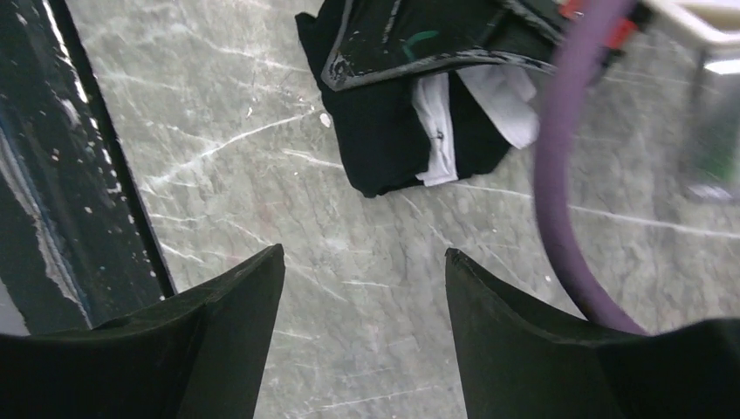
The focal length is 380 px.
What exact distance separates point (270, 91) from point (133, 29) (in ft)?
0.289

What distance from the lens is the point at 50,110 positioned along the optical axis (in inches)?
9.30

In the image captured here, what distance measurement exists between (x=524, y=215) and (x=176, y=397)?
0.208 metres

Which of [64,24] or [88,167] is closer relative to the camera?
[64,24]

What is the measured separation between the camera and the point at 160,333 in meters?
0.066

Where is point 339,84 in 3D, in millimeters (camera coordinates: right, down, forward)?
(-18, -61, 188)

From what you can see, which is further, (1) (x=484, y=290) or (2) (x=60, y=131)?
(2) (x=60, y=131)

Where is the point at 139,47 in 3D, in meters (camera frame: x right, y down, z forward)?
(-0.141, -0.095, 0.223)

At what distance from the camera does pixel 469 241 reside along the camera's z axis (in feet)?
0.786

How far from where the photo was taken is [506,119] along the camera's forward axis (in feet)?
0.687

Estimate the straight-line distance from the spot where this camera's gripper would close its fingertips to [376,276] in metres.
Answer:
0.105

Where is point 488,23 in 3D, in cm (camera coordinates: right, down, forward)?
(4.0, -6.7, 13.6)

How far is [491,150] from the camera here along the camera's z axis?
8.45 inches

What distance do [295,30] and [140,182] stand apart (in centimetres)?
14.1

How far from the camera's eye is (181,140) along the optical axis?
9.30 inches

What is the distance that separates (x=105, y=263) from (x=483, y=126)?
269 millimetres

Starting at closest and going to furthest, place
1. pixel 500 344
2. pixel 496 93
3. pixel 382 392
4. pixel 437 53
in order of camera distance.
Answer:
pixel 500 344 < pixel 437 53 < pixel 496 93 < pixel 382 392

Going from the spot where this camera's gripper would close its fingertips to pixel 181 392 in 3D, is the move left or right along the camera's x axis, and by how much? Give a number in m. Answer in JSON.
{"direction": "left", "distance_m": 0.032}

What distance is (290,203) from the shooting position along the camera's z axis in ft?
0.794

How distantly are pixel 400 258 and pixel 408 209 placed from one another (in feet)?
0.110

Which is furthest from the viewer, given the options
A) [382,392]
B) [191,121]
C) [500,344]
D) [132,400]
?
[382,392]

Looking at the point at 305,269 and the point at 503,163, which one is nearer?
the point at 503,163

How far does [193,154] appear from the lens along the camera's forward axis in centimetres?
23.8

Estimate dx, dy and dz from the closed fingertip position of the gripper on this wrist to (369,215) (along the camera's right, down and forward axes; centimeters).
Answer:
(0.1, -1.4, 9.1)

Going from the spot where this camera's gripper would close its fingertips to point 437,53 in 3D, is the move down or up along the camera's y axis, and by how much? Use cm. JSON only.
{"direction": "up", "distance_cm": 8.0}

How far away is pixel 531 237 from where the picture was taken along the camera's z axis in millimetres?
236

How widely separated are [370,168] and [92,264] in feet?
0.714
